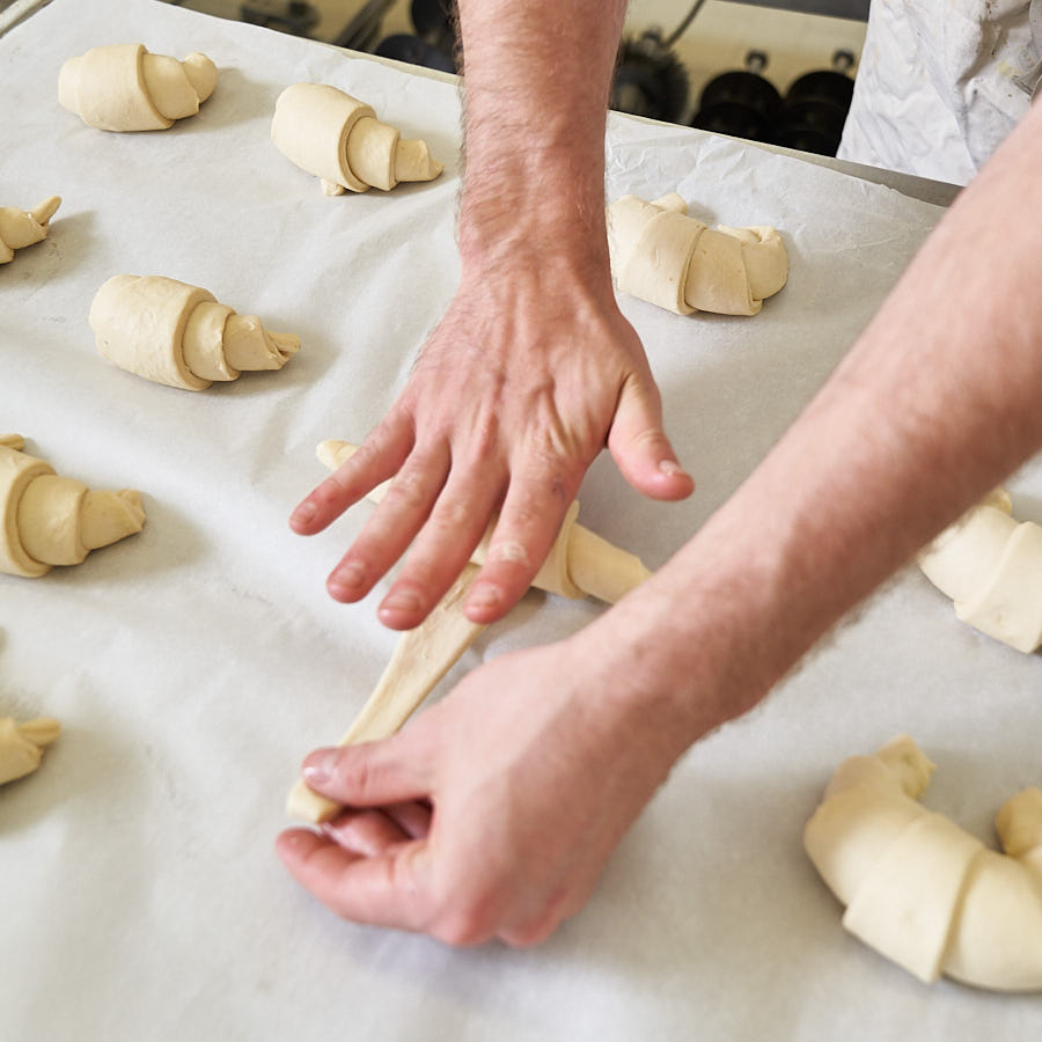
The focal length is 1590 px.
The distance from the camera to the raw croissant @ (180, 332) is 33.7 in.
In camera coordinates, the spot at pixel (763, 361) has a depth of 34.4 in.
The actual distance between the raw croissant @ (180, 332) and the spot at pixel (763, 361) is close to 12.5 in.
The distance separating the spot at pixel (520, 756) and the spot at pixel (344, 129) is roughly 19.1 in.
Ranking the spot at pixel (344, 129) and the spot at pixel (520, 756) by depth, the farther comes out as the spot at pixel (344, 129).
In this image, the depth of the spot at pixel (936, 859) is roughly 25.5 in.
